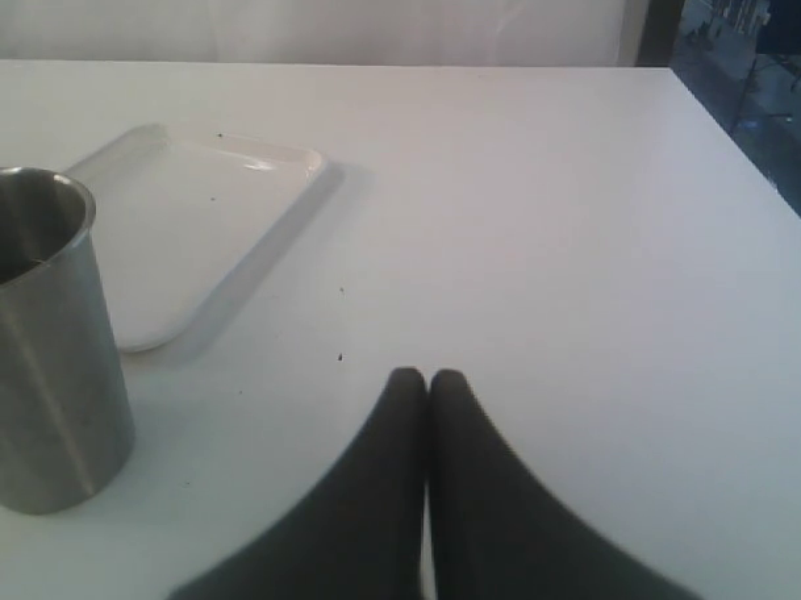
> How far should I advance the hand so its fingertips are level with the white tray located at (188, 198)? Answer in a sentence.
The remaining forward travel before the fingers are even with the white tray is 0.378 m.
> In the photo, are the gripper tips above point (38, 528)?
Yes.
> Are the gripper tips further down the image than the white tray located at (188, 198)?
Yes.
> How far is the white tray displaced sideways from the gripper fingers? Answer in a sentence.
To line the gripper up with the white tray, it needs to move 0.171 m left.
